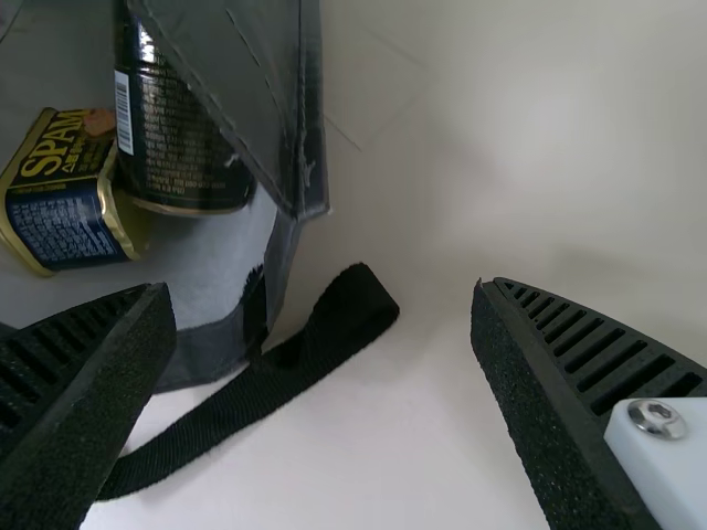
depth of the SPAM tin @ (61, 193)
Round it. Don't use digits. nineteen centimetres
Guess how far the black strap @ (233, 420) is from the lens. Round it. Don't use digits. twenty centimetres
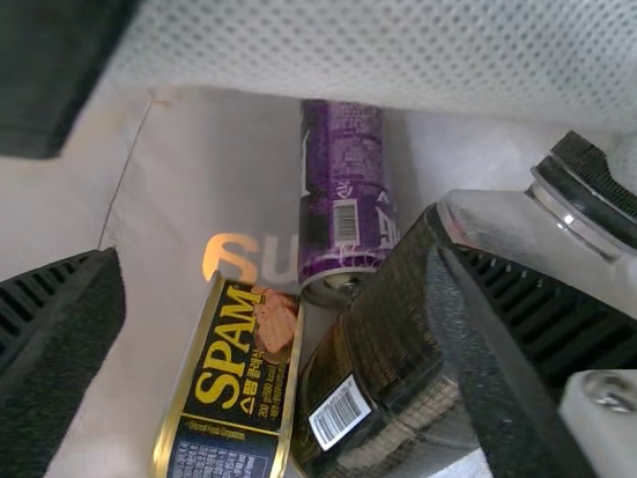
depth of the bottle @ (387, 375)
Round it. Don't use digits. fourteen centimetres
Guess how far the spot at (430, 227) is from the lens. Round it. Don't use digits. thirteen centimetres
